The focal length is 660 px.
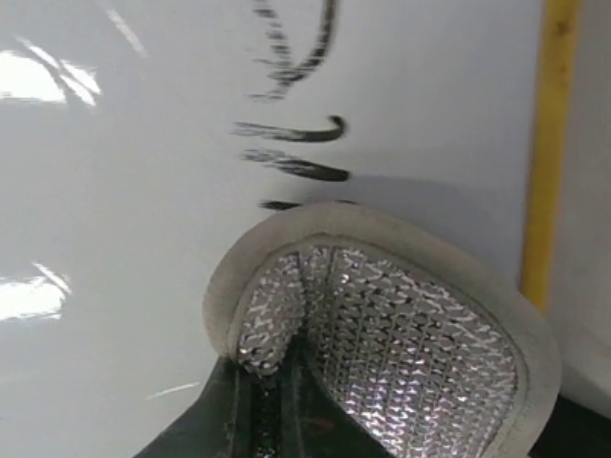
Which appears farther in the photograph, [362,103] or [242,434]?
[362,103]

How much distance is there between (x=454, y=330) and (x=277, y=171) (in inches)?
1.83

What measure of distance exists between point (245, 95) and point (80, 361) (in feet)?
0.247

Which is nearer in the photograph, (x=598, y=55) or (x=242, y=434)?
(x=242, y=434)

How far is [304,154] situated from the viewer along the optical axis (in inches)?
5.01

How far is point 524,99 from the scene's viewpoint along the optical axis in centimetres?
12.2

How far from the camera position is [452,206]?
0.132 m

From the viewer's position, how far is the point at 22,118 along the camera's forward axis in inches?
4.84

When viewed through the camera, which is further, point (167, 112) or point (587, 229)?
point (587, 229)

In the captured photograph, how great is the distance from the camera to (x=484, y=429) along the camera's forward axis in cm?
14.0

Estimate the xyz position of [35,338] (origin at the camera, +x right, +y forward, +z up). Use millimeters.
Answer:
(-62, 147, -25)

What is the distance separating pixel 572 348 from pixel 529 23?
92mm

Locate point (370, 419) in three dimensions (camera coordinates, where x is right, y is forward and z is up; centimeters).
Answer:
(1.4, 14.1, -4.1)

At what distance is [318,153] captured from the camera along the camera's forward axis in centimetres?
12.7

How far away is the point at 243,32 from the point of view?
0.116m

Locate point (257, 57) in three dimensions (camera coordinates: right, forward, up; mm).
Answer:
(-9, 118, 30)

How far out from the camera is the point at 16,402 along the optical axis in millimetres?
157

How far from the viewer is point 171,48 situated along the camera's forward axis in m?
0.117

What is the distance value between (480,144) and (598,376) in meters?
0.081

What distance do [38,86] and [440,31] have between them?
72 mm

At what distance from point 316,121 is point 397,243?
0.090 feet

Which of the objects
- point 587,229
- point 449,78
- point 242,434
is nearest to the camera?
point 242,434

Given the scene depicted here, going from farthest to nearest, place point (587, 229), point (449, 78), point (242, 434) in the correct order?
point (587, 229), point (449, 78), point (242, 434)
